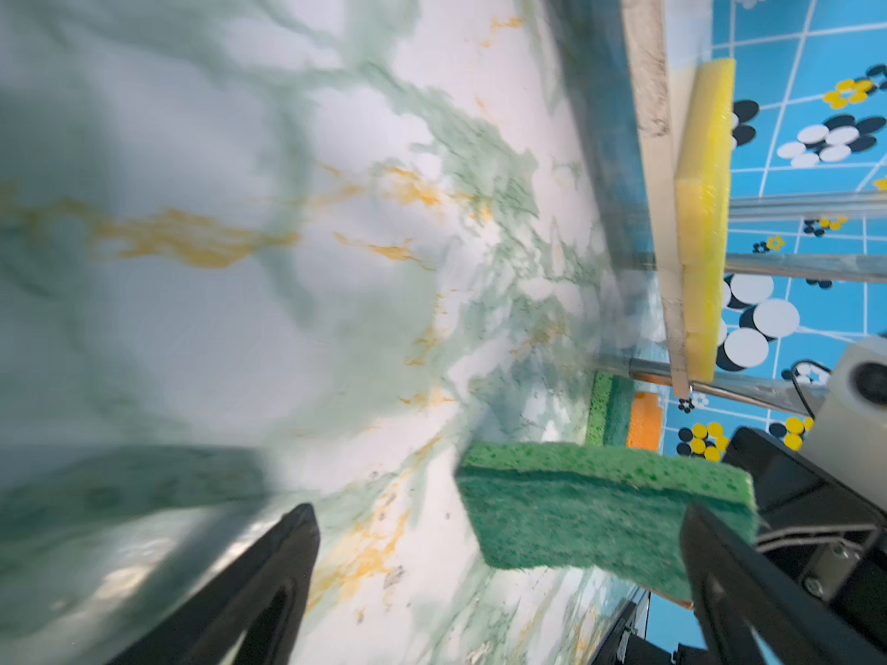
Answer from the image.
Sweeping across the image from its left edge, which of the green sponge located at x=564, y=504 or the yellow sponge located at x=702, y=181 would the gripper draw level with first?
A) the yellow sponge
B) the green sponge
Answer: B)
To make space for a caption beside the green sponge located at x=564, y=504, away from the yellow sponge located at x=702, y=181, should the image be padded on the left or right edge?
A) right
B) left
Answer: B)
In a top-to-bottom list of what's in the photo, would the yellow sponge located at x=702, y=181 be placed after the green sponge located at x=564, y=504?
A) yes
B) no
Answer: B)
